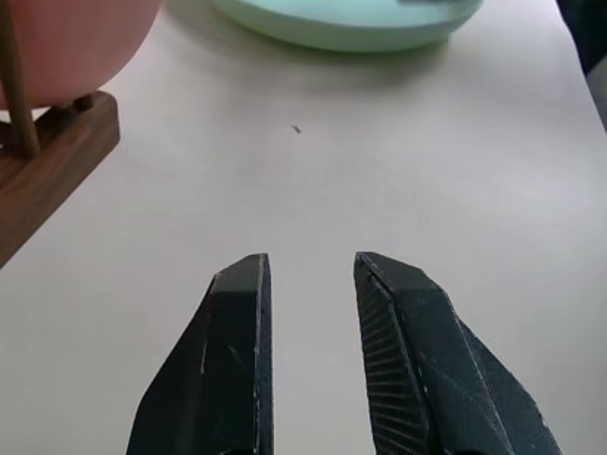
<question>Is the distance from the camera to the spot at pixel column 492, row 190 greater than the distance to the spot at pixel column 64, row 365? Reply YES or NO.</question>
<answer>YES</answer>
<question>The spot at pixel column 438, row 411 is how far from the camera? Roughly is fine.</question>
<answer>6 centimetres</answer>
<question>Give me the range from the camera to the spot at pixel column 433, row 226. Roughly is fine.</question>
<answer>23 centimetres</answer>
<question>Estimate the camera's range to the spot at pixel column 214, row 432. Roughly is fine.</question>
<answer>6 centimetres</answer>
